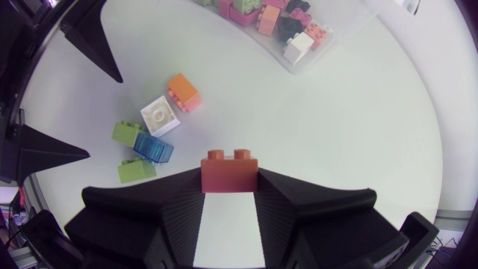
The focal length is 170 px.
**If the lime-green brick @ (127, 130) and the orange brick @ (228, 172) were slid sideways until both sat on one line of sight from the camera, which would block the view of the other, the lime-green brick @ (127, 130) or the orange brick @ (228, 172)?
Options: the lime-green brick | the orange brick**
the orange brick

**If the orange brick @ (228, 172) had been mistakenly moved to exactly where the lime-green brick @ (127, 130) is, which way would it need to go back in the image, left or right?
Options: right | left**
right

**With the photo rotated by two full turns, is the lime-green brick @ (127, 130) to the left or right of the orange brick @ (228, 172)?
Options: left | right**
left

